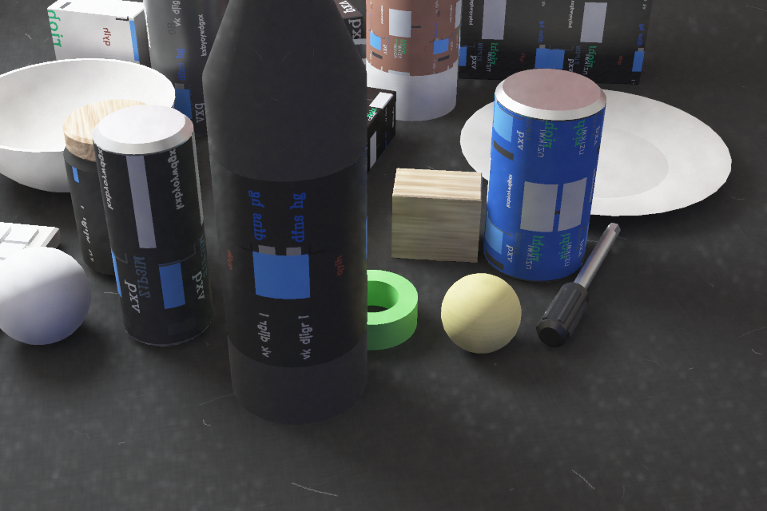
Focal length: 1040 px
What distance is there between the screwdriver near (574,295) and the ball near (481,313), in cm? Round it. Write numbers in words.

Seven centimetres

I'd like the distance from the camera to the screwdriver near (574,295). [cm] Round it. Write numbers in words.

Sixty-two centimetres

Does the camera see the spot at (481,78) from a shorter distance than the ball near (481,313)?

No

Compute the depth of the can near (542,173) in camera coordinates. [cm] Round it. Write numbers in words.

Sixty-one centimetres

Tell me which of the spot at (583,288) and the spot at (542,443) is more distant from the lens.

The spot at (583,288)

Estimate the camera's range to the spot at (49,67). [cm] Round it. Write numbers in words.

Eighty centimetres

